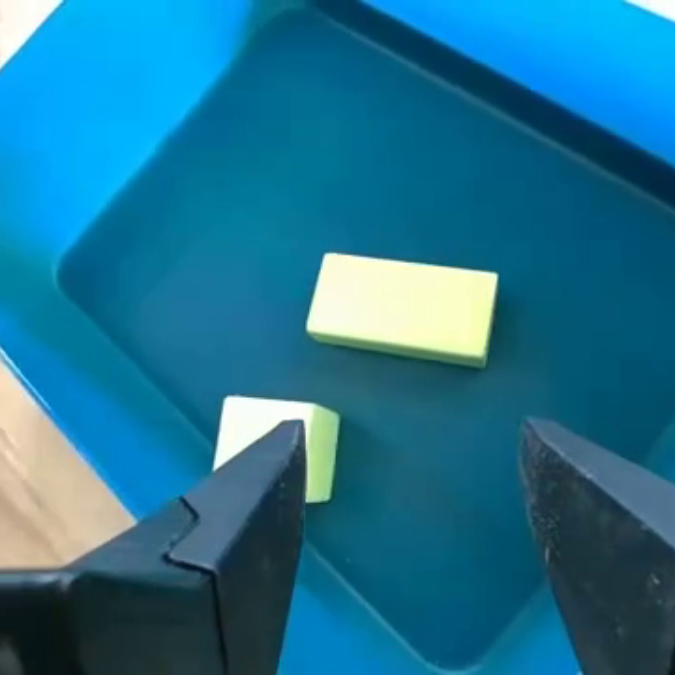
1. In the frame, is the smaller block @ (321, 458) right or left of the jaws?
Left.
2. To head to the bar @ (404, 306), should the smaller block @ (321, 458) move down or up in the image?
Up.
